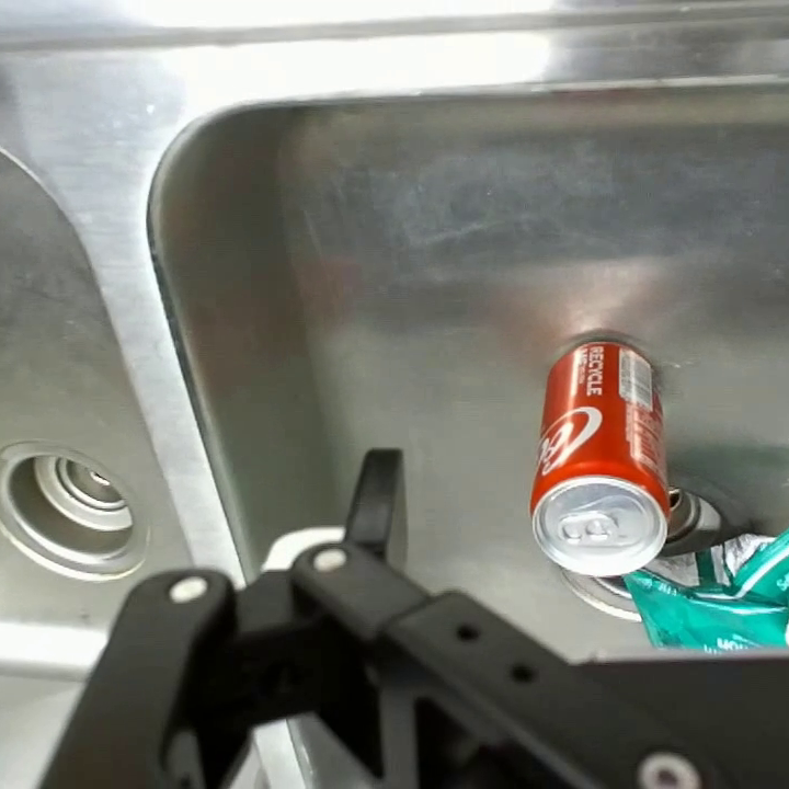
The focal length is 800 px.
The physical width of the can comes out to 52 mm.
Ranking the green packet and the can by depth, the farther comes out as the green packet.
